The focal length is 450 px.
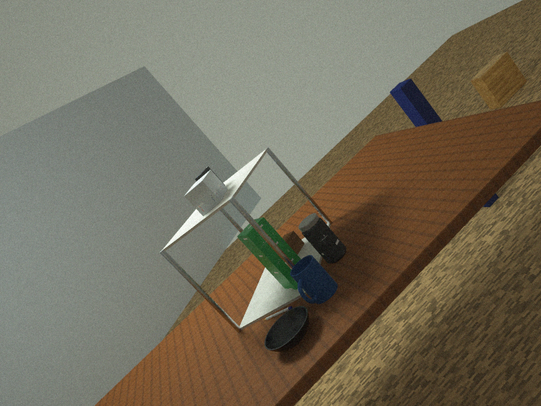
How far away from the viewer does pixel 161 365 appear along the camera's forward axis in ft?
4.89

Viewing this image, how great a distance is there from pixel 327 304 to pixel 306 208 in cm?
77.5

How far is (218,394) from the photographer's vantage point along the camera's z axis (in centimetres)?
105.1

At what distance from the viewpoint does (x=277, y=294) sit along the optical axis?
1.26 meters

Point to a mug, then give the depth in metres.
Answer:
[313, 281], 1.030 metres

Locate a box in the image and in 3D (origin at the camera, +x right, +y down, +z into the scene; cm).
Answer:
[206,193], at (-16.3, -2.5, 113.7)

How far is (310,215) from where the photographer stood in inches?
46.45

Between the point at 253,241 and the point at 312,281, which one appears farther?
the point at 253,241

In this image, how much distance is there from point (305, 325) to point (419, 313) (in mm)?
1251

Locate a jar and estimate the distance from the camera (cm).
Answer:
(322, 238), 114.8 cm

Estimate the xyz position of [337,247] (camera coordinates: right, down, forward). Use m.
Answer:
(0.173, 0.115, 1.160)

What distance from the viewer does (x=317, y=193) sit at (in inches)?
71.52

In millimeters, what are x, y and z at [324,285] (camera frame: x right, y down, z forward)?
(125, 191, 1037)

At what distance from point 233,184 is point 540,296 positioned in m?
1.22

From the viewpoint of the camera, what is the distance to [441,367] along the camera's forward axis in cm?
168.7

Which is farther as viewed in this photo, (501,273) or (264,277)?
(501,273)

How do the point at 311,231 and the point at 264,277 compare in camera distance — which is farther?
the point at 264,277

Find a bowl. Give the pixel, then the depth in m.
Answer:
[288,330], 1.043 m

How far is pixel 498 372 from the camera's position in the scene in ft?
4.92

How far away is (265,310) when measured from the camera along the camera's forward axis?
1.23 m

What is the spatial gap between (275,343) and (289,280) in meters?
0.21
